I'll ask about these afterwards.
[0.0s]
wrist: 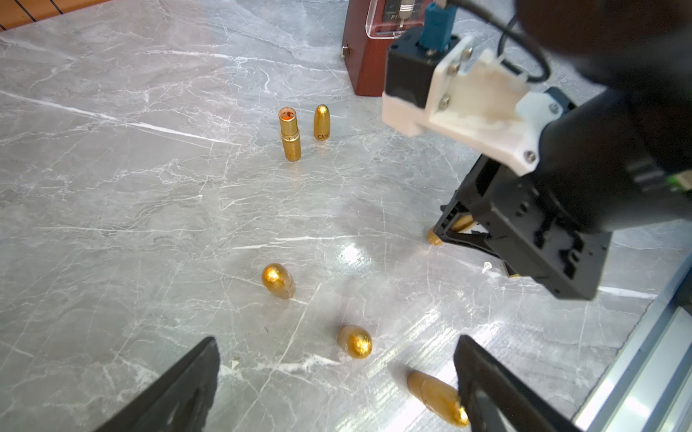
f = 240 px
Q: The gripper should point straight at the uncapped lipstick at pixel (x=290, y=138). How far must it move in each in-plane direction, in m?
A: Left 0.048 m, up 0.039 m
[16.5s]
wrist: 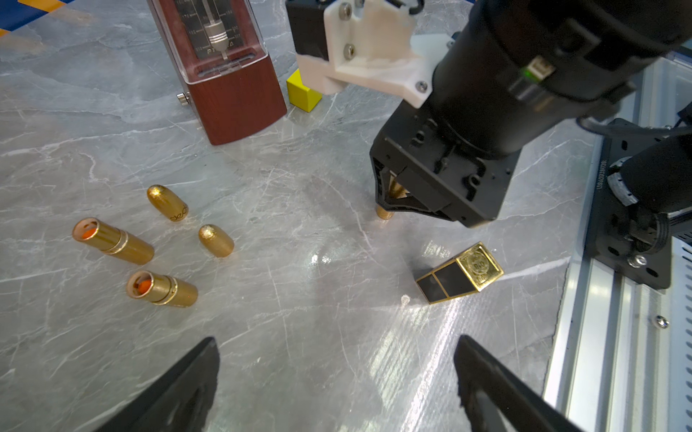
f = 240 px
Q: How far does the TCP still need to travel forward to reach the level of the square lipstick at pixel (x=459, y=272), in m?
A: About 0.061 m
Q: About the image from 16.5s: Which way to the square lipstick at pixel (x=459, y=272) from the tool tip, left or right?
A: Right
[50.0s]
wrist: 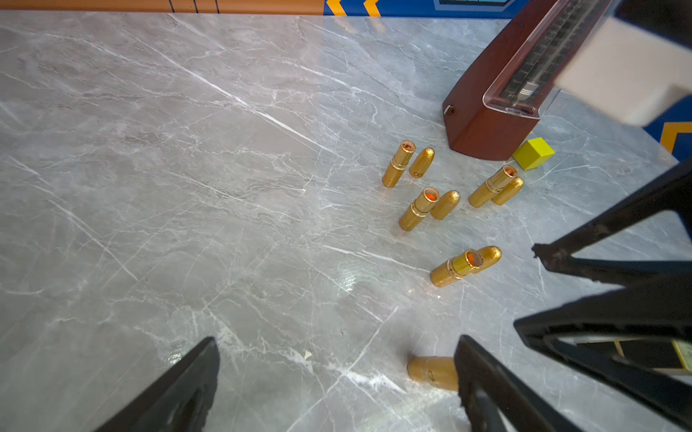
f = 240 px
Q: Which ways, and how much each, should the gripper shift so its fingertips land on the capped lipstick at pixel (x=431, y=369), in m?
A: Right 0.067 m, down 0.087 m, forward 0.046 m
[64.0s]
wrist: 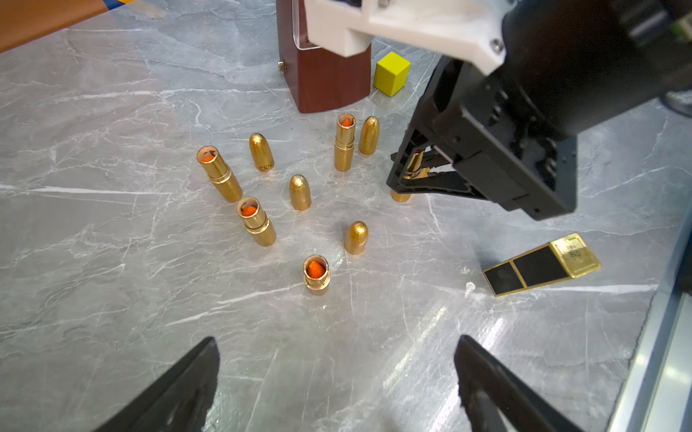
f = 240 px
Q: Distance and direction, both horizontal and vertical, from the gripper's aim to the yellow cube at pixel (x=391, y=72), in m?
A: Right 0.061 m, up 0.095 m
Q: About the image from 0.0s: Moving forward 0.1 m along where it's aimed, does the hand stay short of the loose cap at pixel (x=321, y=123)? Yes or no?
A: Yes
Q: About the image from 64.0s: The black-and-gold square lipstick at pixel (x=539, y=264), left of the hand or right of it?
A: Right
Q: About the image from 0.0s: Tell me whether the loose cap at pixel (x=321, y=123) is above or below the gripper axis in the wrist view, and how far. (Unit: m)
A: Up 0.048 m
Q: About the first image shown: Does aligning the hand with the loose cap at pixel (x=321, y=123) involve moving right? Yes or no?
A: No
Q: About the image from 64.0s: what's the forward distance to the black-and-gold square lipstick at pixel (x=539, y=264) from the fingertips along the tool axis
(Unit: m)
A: About 0.068 m
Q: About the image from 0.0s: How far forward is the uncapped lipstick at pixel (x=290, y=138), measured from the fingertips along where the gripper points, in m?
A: About 0.185 m
